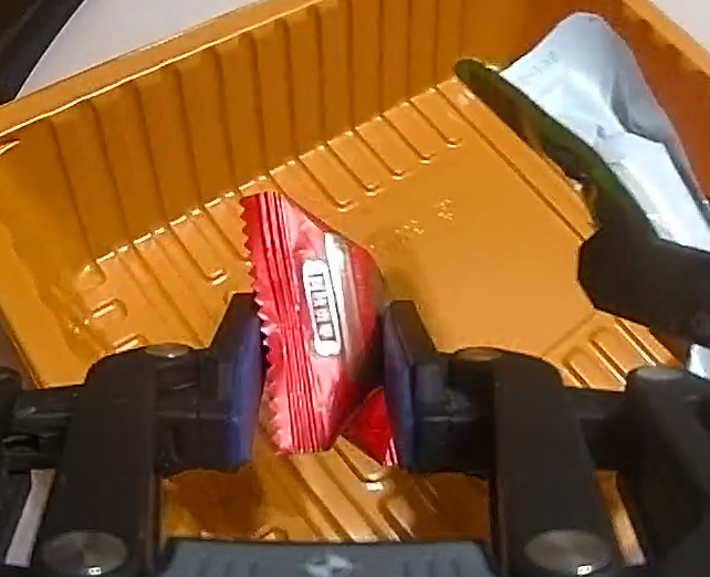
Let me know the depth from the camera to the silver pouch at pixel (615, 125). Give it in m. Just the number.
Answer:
0.185
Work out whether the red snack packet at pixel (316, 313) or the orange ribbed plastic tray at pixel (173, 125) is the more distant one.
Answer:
orange ribbed plastic tray
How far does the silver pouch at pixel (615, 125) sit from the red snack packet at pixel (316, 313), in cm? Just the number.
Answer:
8.7
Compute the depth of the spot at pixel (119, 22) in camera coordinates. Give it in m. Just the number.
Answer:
0.354
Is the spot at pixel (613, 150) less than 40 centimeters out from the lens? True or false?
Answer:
true
